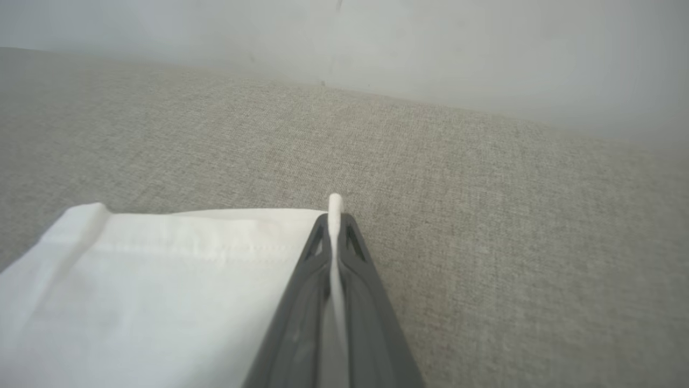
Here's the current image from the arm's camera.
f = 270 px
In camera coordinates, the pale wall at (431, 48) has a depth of 21.9 cm.
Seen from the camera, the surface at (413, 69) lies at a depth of 23.9 cm.
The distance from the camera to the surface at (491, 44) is 20.0 cm.
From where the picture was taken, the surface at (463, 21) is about 19.6 cm away.
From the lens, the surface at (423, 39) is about 21.7 cm away.
